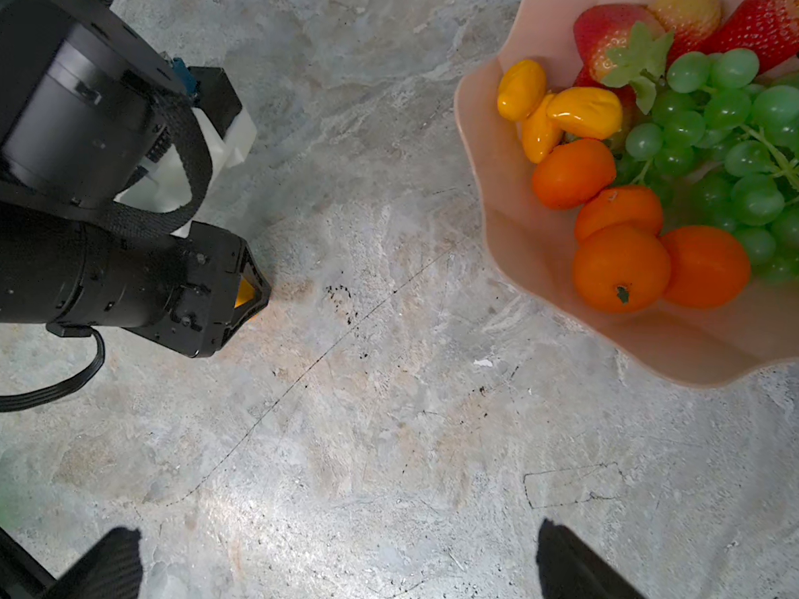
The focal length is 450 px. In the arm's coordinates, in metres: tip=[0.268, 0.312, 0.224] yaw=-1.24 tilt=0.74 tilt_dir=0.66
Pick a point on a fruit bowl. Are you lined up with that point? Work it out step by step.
Fruit bowl: pixel (699, 347)
Spot straight below the gripper: (424, 449)
Gap right in the image ≈ 0.141 m
Gap up in the image ≈ 0.052 m
Image right, in the arm's axes = (cos(yaw), sin(yaw)) = (cos(-1.24), sin(-1.24)) = (0.325, -0.946)
Image up, in the arm's axes = (-sin(yaw), cos(yaw)) = (0.946, 0.325)
Move = gap right × image right + gap up × image up = 0.141 × (0.325, -0.946) + 0.052 × (0.946, 0.325) = (0.095, -0.116) m
New position = tip + move = (0.268, 0.312) + (0.095, -0.116) = (0.363, 0.196) m
Distance to move = √(0.095² + (-0.116)²) = 0.150 m
Lined up (within 0.02 m)? 0.150 ≥ 0.02, so no
